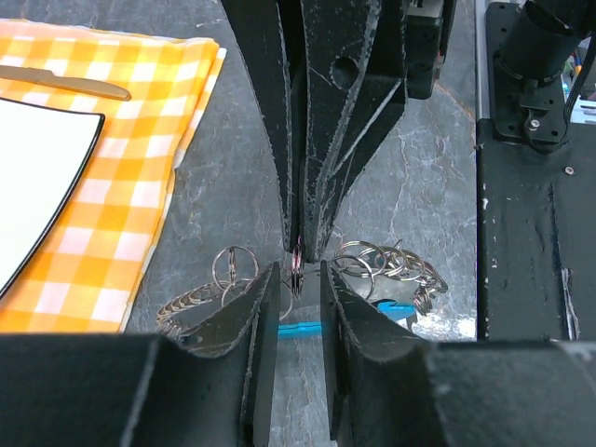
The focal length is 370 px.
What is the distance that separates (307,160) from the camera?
12.5 cm

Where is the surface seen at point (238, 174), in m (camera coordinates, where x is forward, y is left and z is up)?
(0.344, 0.061, 0.047)

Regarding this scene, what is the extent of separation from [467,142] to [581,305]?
17.0 centimetres

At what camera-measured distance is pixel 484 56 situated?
399mm

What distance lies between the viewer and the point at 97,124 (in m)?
0.342

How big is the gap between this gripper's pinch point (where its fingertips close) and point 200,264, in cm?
18.0

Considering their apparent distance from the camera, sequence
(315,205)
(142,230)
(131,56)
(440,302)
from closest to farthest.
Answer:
(315,205) < (440,302) < (142,230) < (131,56)

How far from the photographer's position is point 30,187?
324 millimetres

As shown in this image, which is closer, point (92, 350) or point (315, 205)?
point (92, 350)

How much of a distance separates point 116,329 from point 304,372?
0.485ft

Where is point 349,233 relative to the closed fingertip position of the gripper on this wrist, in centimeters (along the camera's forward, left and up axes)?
(16.8, -4.2, 1.1)

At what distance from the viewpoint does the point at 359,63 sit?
9.9 centimetres

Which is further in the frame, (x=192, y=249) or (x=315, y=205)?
(x=192, y=249)

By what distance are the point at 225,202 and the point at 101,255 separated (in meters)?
0.113

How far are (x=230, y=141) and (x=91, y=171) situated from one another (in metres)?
0.133

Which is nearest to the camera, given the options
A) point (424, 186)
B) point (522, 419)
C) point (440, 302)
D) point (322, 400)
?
point (522, 419)

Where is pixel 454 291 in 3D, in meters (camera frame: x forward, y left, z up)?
(0.294, -0.123, -0.055)

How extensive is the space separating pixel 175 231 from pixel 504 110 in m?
0.335

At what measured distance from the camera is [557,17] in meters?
0.303

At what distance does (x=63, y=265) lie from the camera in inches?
11.89

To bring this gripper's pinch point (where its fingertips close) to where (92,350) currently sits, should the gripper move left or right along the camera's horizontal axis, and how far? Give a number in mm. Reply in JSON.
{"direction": "left", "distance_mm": 20}

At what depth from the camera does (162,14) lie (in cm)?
44.3

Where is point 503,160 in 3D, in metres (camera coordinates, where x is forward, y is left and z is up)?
(0.343, -0.189, 0.060)

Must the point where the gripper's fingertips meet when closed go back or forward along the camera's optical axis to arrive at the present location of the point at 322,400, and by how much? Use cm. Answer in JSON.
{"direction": "forward", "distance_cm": 11.3}

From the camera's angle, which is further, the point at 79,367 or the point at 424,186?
the point at 424,186

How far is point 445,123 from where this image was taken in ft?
1.196

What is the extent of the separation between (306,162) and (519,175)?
29.1cm
